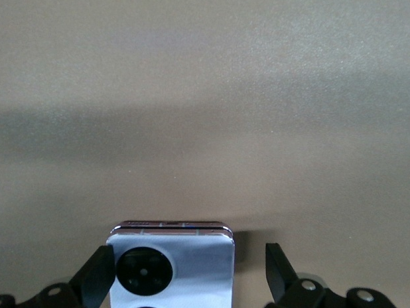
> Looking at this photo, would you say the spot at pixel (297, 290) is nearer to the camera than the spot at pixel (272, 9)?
yep
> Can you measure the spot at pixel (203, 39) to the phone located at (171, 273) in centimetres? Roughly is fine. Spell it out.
thirteen centimetres
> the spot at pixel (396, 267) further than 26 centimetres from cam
nope
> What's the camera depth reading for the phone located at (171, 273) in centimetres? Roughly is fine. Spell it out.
fifteen centimetres
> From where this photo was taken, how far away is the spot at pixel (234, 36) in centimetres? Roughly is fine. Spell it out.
fourteen centimetres
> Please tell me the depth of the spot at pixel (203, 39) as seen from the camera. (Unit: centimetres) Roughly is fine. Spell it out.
fourteen centimetres
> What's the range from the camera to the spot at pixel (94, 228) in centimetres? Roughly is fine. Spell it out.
sixteen centimetres
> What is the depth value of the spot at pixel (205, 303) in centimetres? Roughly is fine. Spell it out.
fifteen centimetres
